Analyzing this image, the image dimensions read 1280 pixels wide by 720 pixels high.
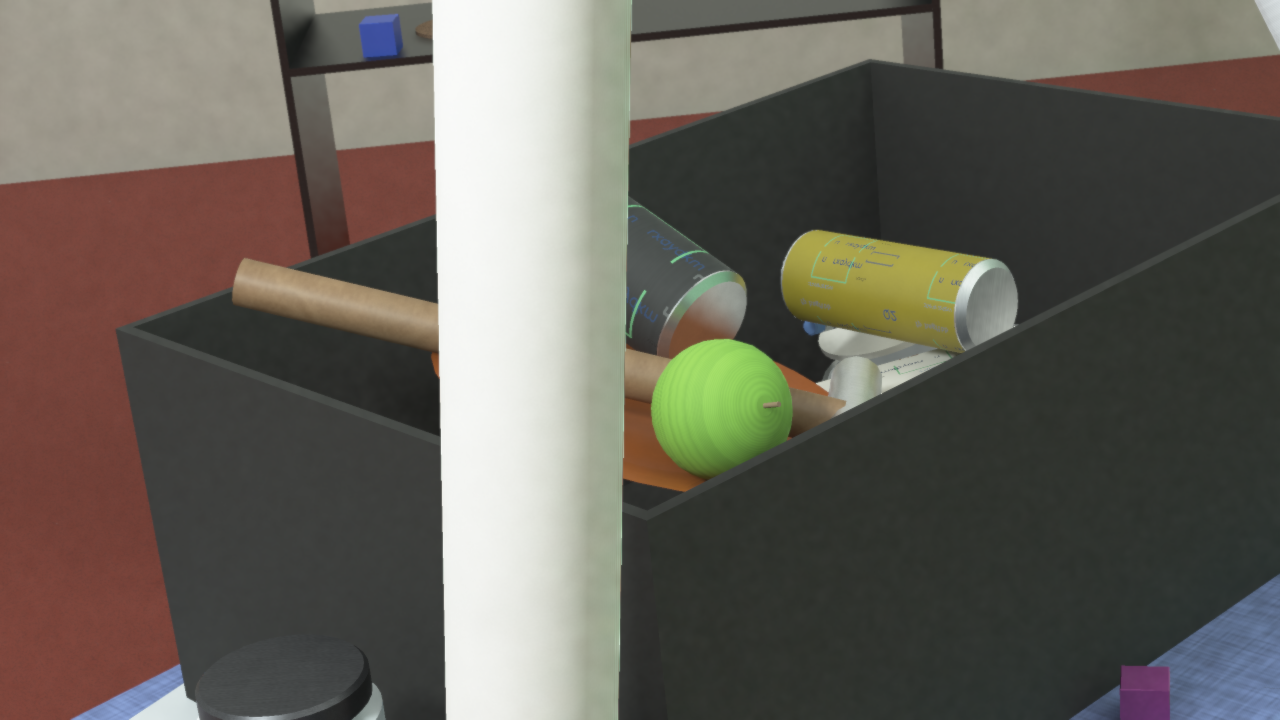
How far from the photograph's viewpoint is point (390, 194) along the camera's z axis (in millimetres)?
4267

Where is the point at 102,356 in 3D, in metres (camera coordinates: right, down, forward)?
(-0.852, -0.006, 3.583)

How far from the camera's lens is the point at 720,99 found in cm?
458.4

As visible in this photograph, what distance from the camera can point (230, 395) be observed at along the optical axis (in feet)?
3.644

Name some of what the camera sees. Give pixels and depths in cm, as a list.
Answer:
- can (898, 290): 122.7 cm

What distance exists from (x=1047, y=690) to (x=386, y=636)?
0.329 m

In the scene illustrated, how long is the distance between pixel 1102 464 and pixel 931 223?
0.453 metres

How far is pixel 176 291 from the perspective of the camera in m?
3.851

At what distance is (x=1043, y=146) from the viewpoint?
57.28 inches

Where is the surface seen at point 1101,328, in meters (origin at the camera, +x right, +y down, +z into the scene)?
(0.224, -0.015, 1.095)

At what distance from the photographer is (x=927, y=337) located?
1.224 metres

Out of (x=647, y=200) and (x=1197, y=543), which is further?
(x=647, y=200)

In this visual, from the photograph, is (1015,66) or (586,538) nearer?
(586,538)

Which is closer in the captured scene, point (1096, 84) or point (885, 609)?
point (885, 609)

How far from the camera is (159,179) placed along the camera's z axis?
14.834 feet

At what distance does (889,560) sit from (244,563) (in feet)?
1.132

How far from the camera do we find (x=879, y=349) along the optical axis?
134.6 centimetres

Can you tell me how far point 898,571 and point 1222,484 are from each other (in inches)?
10.57
